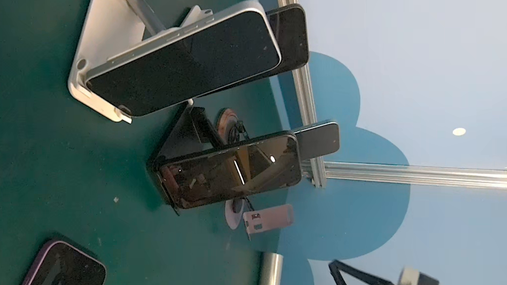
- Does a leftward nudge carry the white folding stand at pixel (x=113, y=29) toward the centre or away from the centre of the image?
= away from the centre
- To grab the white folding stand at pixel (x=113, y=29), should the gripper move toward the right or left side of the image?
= left
